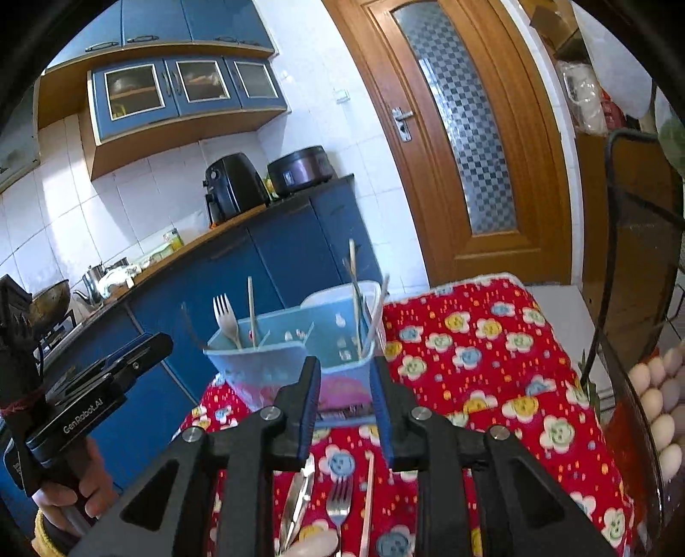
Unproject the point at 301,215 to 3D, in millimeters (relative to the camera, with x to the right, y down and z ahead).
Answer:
(-172, -337, 1033)

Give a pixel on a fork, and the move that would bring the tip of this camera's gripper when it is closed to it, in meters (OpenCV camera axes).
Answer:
(227, 319), offset (-0.144, -0.009, 0.173)

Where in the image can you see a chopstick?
[252,311]

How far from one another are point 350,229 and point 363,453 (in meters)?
1.227

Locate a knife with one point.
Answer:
[295, 505]

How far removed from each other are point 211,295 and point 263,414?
28.28 inches

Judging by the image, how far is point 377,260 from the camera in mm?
1587

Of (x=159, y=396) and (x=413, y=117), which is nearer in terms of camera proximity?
(x=159, y=396)

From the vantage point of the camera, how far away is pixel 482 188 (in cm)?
105.9

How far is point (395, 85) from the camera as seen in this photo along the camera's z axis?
930 millimetres

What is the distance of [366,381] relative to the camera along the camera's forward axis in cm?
23.2

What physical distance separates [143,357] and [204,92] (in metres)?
1.249

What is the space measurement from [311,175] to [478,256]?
37.02 inches

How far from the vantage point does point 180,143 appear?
3.136 ft

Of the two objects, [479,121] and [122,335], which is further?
[479,121]

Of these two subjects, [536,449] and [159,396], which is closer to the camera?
[536,449]

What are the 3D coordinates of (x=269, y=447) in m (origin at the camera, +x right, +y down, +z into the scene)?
(-0.022, 0.044, 0.067)

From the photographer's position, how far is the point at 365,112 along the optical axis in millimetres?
1097

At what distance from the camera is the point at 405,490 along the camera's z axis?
185 mm

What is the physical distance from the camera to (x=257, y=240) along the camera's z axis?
849 mm
